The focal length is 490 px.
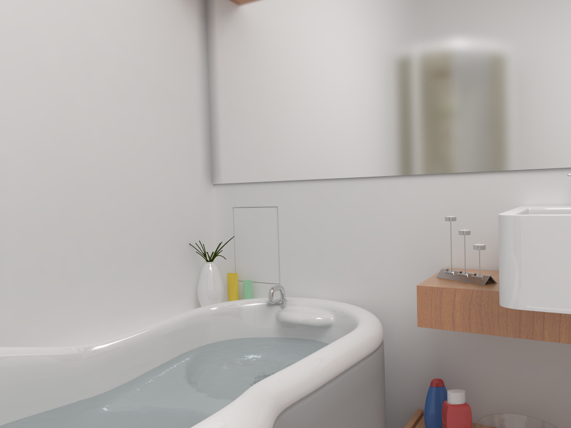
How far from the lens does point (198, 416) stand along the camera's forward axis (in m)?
1.25

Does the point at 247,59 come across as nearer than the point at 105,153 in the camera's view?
No

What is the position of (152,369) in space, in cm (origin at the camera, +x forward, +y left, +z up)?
(158, 43, -50)

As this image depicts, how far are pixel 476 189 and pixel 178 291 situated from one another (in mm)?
1233

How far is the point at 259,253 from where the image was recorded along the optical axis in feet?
7.09

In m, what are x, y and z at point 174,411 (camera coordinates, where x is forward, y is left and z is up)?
(1.29, 0.29, -0.52)

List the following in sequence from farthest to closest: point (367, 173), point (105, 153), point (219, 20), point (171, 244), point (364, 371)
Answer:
point (219, 20) → point (171, 244) → point (367, 173) → point (105, 153) → point (364, 371)

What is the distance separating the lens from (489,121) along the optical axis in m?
1.65

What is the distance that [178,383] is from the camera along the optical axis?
1.48 m

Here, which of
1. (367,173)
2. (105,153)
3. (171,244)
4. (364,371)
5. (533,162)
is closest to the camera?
(364,371)

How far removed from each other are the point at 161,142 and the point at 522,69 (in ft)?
4.38

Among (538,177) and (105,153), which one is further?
(105,153)

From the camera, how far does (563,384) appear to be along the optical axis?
1.58 m

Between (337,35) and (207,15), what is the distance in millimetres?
670

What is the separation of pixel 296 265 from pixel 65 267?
2.92 feet

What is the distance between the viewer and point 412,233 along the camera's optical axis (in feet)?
5.92

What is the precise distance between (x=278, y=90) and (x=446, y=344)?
46.8 inches

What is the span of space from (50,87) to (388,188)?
1204 millimetres

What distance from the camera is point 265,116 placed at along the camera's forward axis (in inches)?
82.5

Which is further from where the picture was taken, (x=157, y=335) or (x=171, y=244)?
(x=171, y=244)

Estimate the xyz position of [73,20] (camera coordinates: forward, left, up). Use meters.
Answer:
(1.65, 0.71, 0.64)

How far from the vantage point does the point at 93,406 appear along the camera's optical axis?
4.35 feet

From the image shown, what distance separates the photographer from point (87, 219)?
1689 mm
